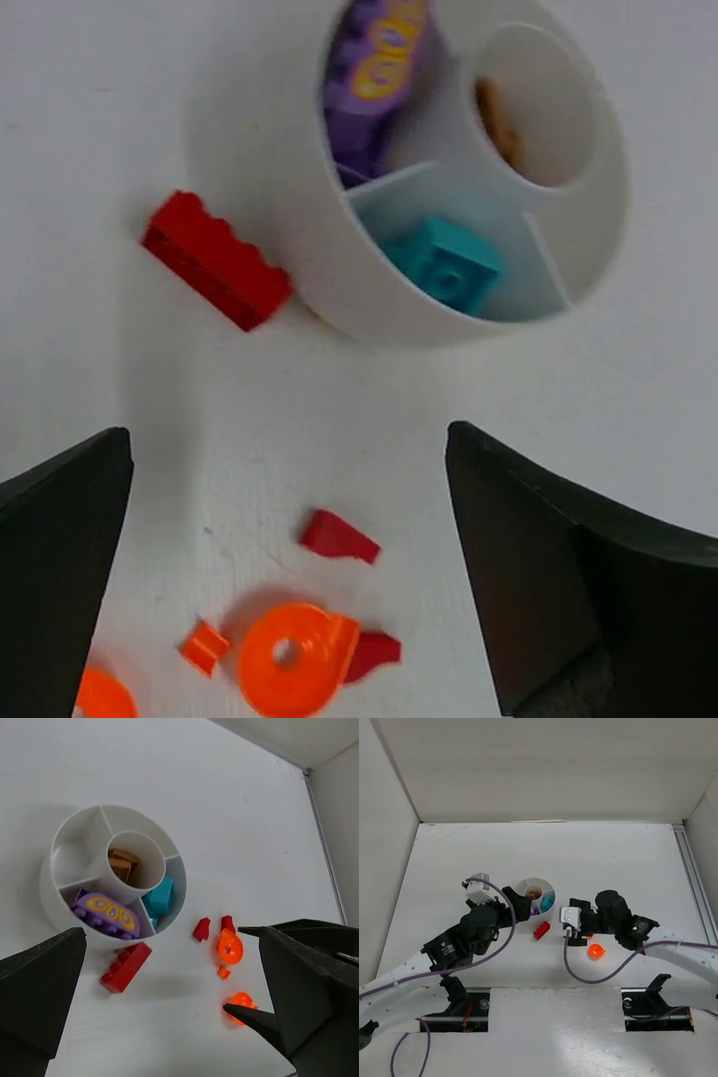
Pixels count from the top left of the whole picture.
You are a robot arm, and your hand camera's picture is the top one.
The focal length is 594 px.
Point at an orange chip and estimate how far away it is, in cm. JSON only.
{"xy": [202, 645], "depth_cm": 24.7}
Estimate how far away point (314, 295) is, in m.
0.254
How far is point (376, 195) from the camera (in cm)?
21.2
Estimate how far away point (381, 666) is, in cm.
26.8
